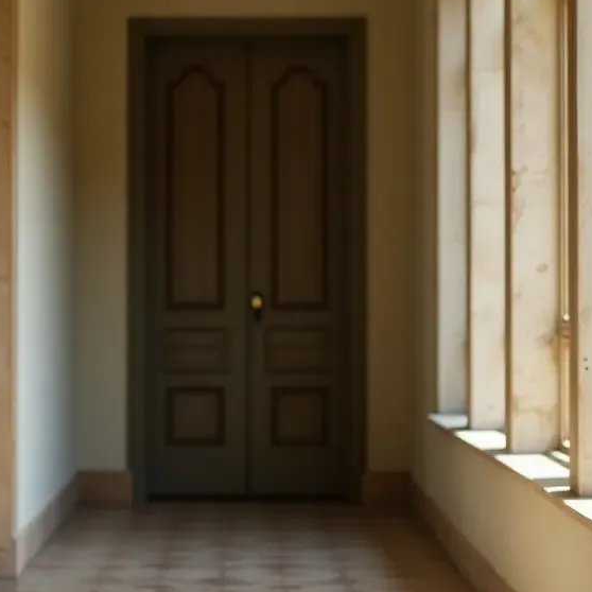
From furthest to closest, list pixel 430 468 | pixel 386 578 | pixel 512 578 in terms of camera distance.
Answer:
pixel 430 468
pixel 386 578
pixel 512 578

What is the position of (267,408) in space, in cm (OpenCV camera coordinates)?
(-18, 71, 992)

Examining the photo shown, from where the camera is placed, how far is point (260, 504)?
31.8 ft

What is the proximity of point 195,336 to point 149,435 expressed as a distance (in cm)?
68

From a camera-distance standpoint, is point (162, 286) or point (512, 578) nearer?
point (512, 578)

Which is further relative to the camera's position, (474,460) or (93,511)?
(93,511)

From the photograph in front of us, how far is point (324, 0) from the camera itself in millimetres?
9694

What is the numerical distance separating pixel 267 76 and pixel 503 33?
322 cm

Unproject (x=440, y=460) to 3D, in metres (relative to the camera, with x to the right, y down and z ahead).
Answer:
(0.75, 0.86, 8.28)

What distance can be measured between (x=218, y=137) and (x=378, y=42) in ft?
3.77

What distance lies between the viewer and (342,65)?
9.88 m

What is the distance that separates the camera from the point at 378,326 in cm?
968

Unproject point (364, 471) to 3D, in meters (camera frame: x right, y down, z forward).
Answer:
(0.42, 1.07, 9.68)

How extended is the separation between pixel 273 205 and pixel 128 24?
143 centimetres

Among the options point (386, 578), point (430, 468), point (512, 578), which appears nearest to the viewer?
point (512, 578)

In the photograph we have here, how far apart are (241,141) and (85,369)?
5.65 feet

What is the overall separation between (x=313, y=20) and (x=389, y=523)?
3.09 meters

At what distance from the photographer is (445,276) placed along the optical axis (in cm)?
834

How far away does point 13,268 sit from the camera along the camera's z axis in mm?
7179

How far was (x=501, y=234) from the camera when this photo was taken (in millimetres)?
7451

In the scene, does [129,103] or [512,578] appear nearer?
[512,578]

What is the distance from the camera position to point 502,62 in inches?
289

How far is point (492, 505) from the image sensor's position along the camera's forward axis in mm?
6578
